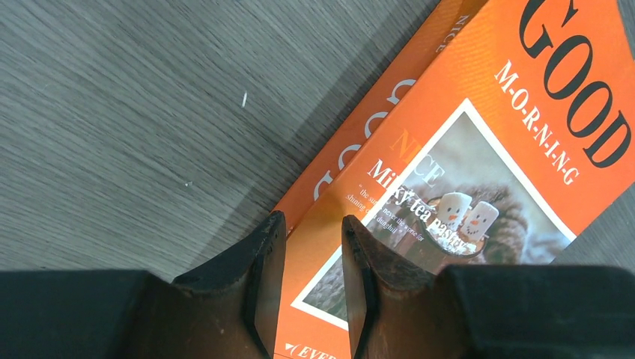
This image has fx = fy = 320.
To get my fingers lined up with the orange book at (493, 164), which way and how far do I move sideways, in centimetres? Approximately 9.8 centimetres right.
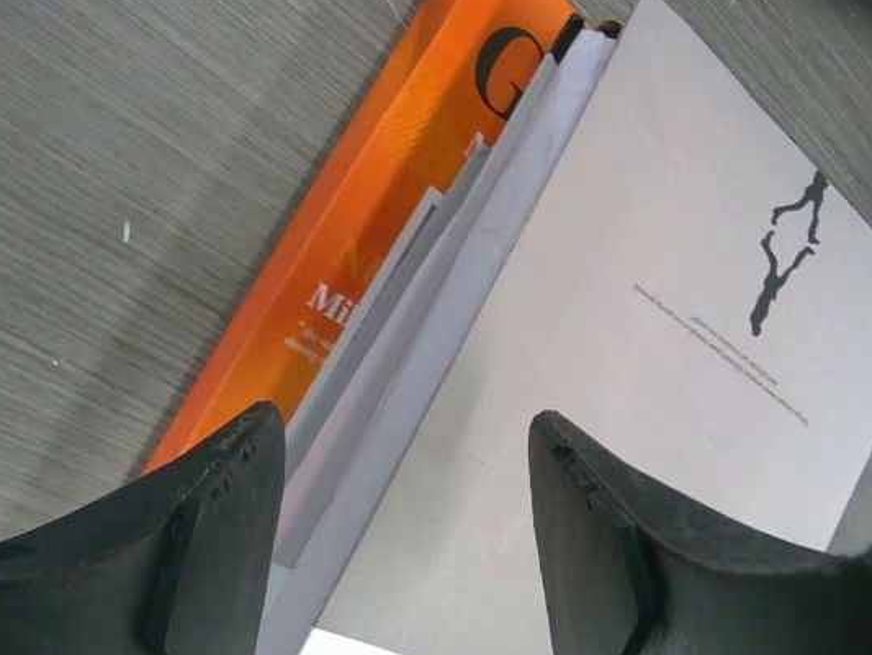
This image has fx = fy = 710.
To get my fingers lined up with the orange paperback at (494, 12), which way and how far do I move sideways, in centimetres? Approximately 3.0 centimetres right.
